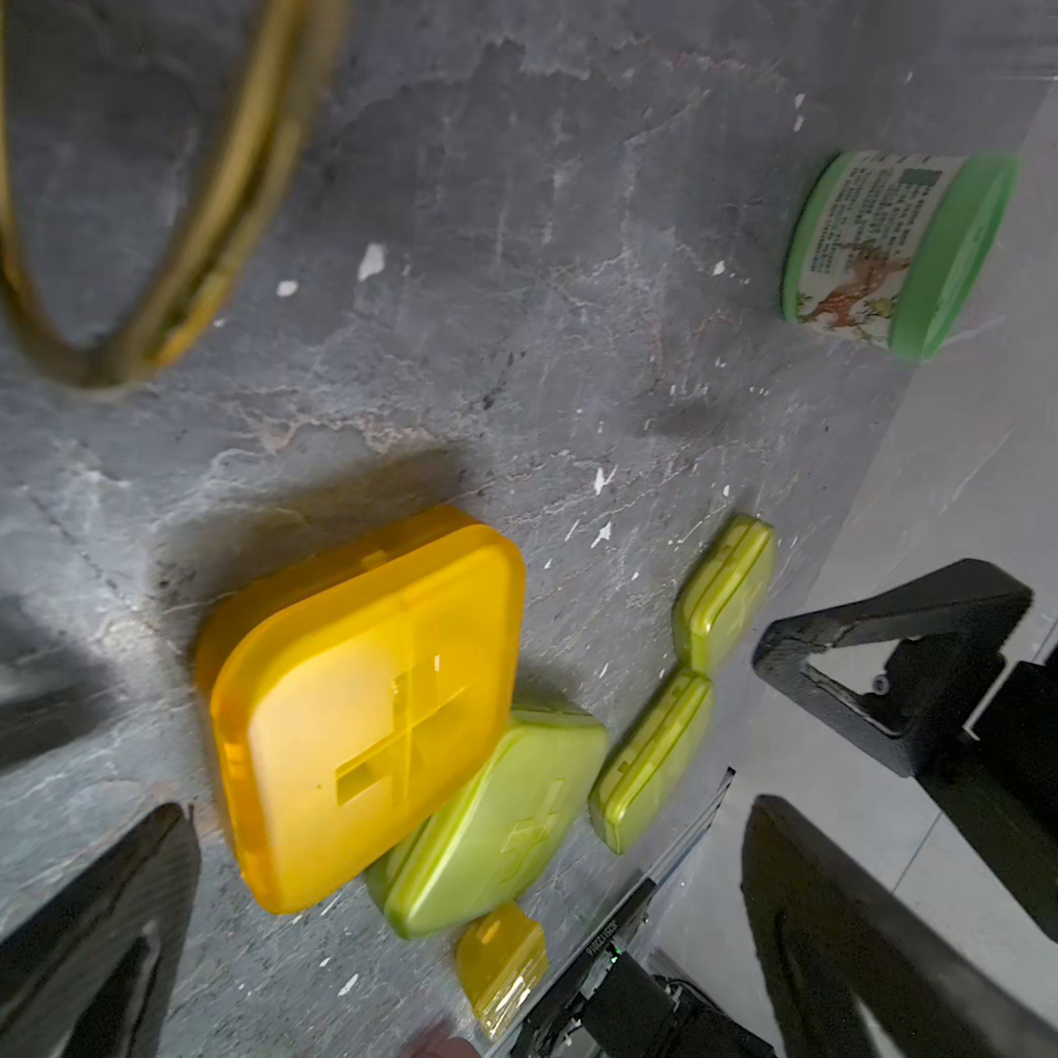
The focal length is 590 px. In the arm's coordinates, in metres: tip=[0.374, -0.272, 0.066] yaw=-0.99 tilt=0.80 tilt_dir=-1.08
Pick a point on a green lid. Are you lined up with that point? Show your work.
Green lid: pixel (726, 585)
Going straight down, the gripper lands at: (364, 734)
Error right in the picture ≈ 0.207 m
Error up in the picture ≈ -0.083 m, ignoring height (the point only appears above the landing spot because of the viewpoint)
Picture right, in the arm's axes = (cos(yaw), sin(yaw)) = (cos(-0.99), sin(-0.99)) = (0.549, -0.836)
Picture up, in the arm's axes = (-sin(yaw), cos(yaw)) = (0.836, 0.549)
Move = error right * picture right + error up * picture up = 0.207 * (0.549, -0.836) + (-0.083) * (0.836, 0.549) = (0.044, -0.219) m
Goal = tip + move = (0.374, -0.272) + (0.044, -0.219) = (0.418, -0.491) m
Distance to move = sqrt(0.044^2 + (-0.219)^2) = 0.223 m
Lined up (within 0.02 m)? 0.223 >= 0.02, so no
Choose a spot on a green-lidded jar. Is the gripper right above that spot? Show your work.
Green-lidded jar: pixel (903, 218)
Going straight down, the gripper lands at: (364, 734)
Error right in the picture ≈ 0.215 m
Error up in the picture ≈ 0.068 m
Picture right, in the arm's axes = (cos(yaw), sin(yaw)) = (cos(-0.99), sin(-0.99)) = (0.549, -0.836)
Picture up, in the arm's axes = (-sin(yaw), cos(yaw)) = (0.836, 0.549)
Move = error right * picture right + error up * picture up = 0.215 * (0.549, -0.836) + 0.068 * (0.836, 0.549) = (0.175, -0.142) m
Goal = tip + move = (0.374, -0.272) + (0.175, -0.142) = (0.549, -0.414) m
Distance to move = sqrt(0.175^2 + (-0.142)^2) = 0.225 m
Lined up (within 0.02 m)? 0.225 >= 0.02, so no
